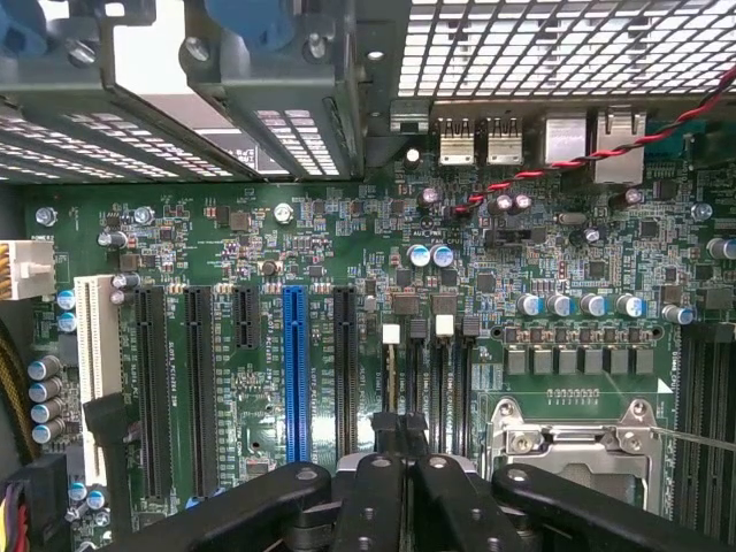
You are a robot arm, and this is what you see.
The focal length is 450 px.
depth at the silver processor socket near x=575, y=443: 7.4 in.
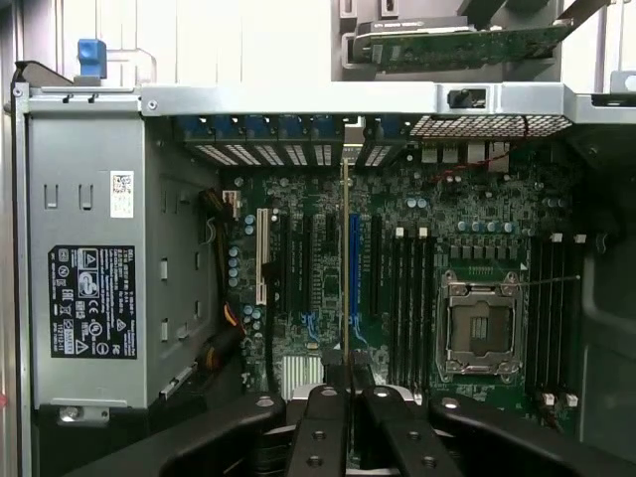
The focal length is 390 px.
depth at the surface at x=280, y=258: 14.1 in.
